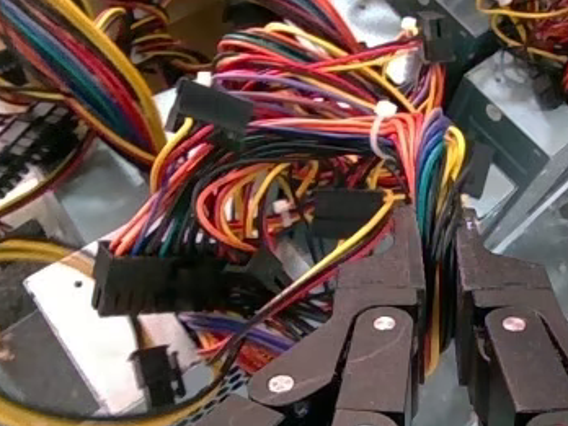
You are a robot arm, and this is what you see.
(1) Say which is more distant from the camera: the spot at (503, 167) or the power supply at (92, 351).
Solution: The spot at (503, 167).
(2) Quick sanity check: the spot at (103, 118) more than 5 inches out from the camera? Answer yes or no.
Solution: Yes.
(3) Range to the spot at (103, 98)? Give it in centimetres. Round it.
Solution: Approx. 26 centimetres.
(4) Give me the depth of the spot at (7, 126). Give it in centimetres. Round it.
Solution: Approx. 28 centimetres.
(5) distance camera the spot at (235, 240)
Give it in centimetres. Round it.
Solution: Approx. 22 centimetres.
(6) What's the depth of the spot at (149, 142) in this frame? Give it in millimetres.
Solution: Approx. 283 millimetres.
